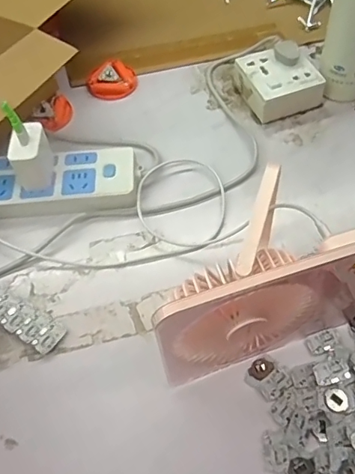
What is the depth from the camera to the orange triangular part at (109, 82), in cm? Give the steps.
Opposite edges: (86, 81), (138, 81)
Real size across the line of sight ≈ 7.0 cm
Size in pixels = 138 − 86 = 52 px
Focal length ≈ 480 px
Depth = focal length × real size ÷ size in pixels = 480 × 7.0 ÷ 52 = 64.6 cm
